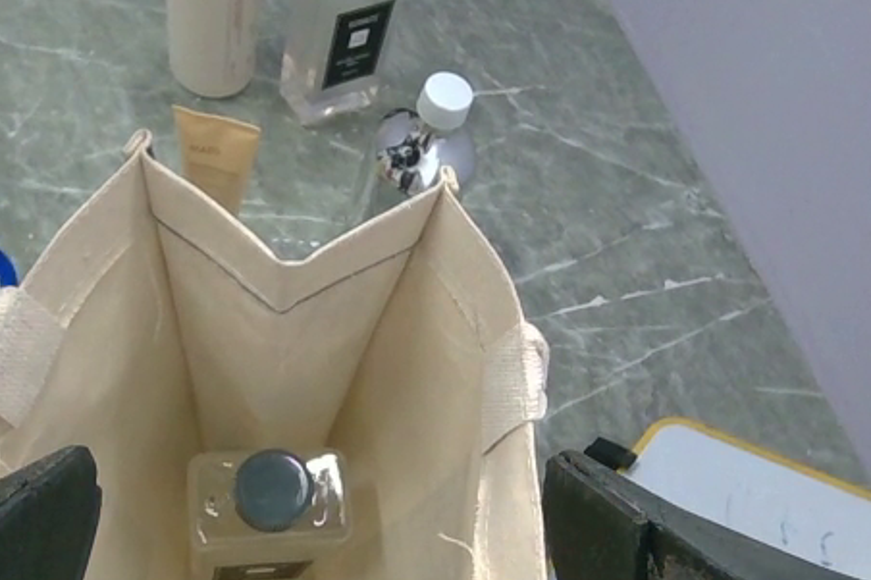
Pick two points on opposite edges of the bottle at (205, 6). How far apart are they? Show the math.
Actual size ~ 6.7 cm
Opposite edges: (166, 6), (257, 6)
Size in the image = 257 - 166 = 91 px
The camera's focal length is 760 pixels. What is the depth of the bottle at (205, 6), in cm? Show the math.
Distance = focal length * actual size / size in the image = 760 * 6.7 / 91 = 56.0 cm
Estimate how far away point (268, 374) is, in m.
0.324
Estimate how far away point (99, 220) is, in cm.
26.2
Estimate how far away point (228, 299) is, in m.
0.292
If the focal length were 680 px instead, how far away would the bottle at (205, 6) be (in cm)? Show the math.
Distance = focal length * actual size / size in the image = 680 * 6.7 / 91 = 50.1 cm
